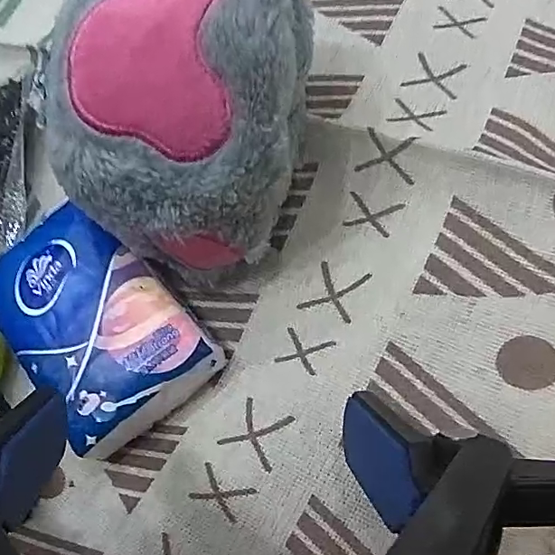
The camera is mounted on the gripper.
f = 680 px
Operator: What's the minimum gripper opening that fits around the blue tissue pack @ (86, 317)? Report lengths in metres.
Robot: I'd say 0.050 metres.
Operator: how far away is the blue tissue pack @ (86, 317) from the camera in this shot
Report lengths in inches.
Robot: Close to 7.7 inches.
